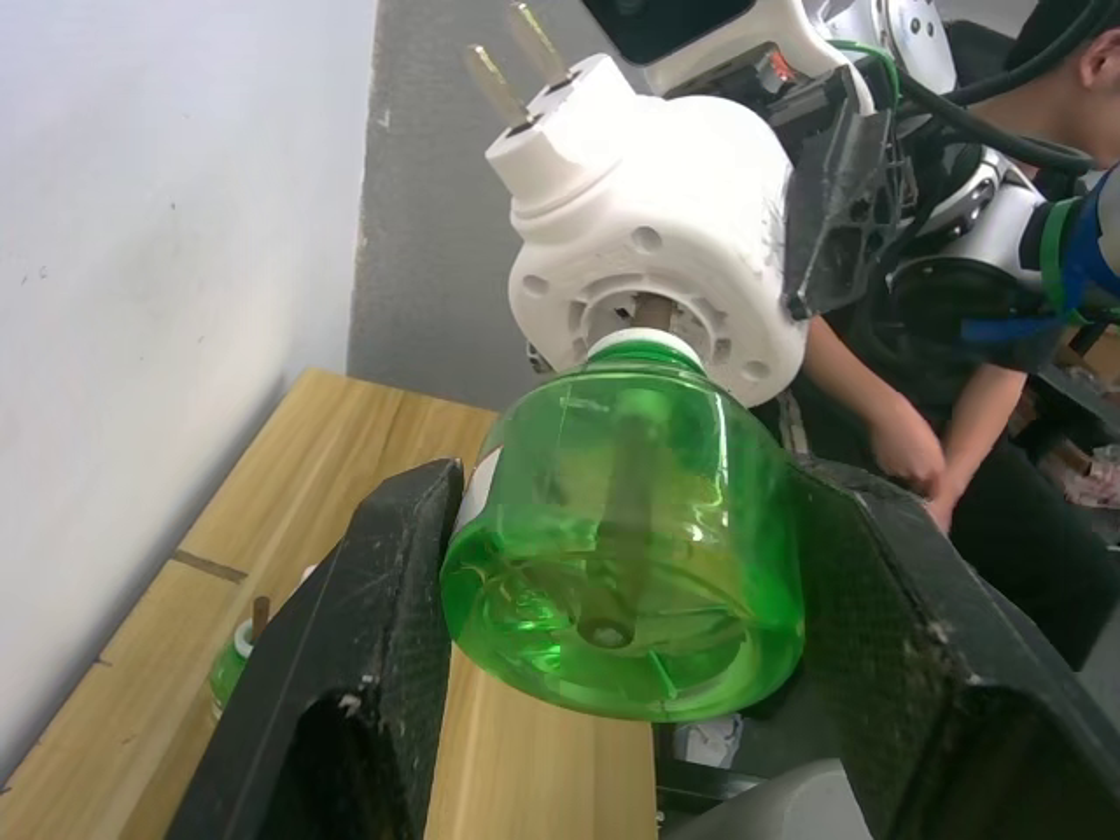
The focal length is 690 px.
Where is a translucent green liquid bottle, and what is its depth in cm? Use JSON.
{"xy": [620, 581], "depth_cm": 7.6}
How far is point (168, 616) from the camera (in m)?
0.37
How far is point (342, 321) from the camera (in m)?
0.74
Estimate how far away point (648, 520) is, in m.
0.07
